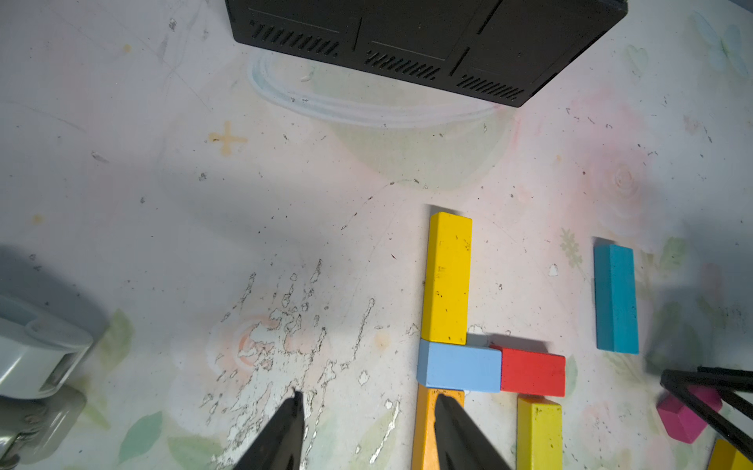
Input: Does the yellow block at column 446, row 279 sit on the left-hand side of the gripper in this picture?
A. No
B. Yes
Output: A.
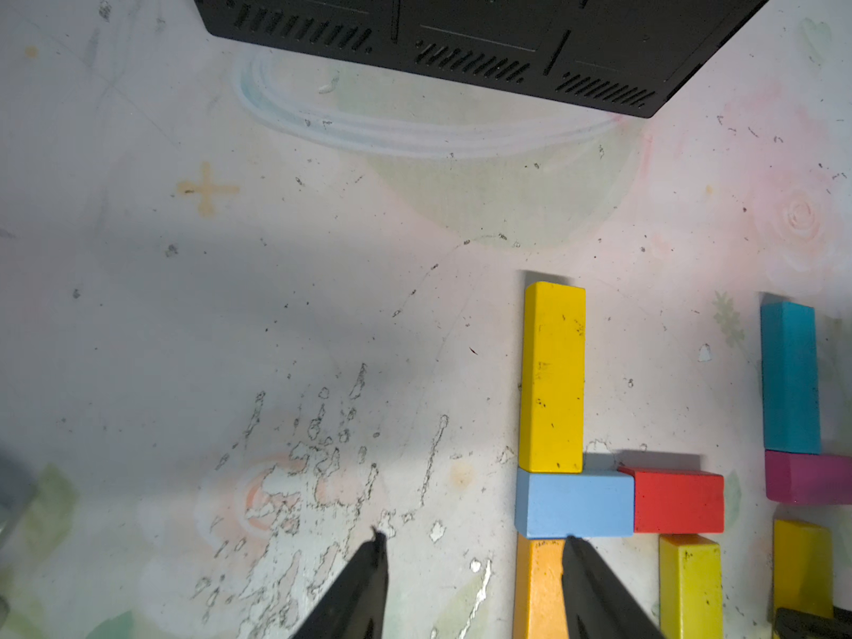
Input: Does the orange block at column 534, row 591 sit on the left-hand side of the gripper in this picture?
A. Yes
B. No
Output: B.
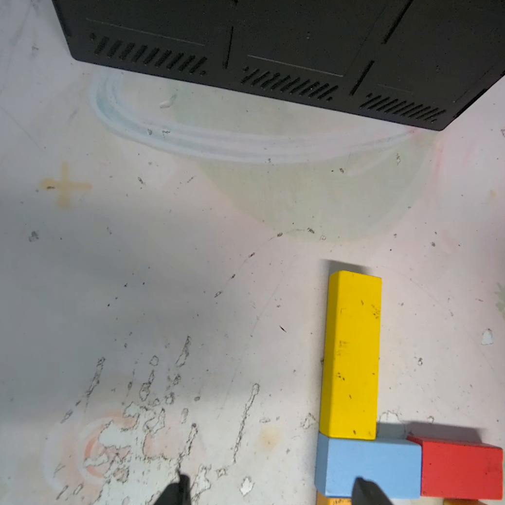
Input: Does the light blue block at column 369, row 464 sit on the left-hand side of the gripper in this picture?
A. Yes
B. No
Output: B.
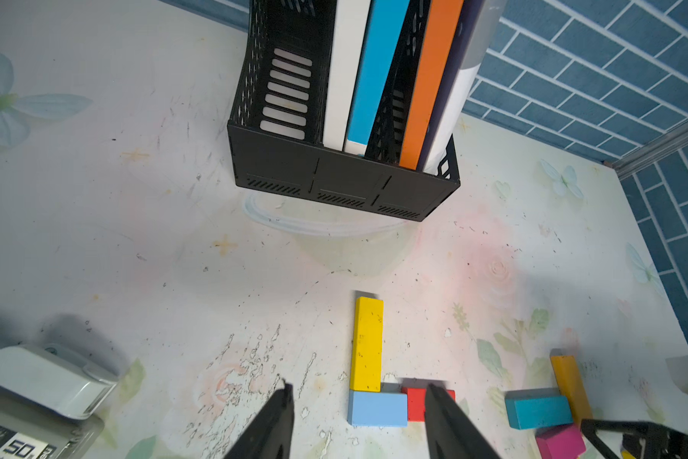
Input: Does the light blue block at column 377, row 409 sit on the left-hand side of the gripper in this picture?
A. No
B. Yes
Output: A.
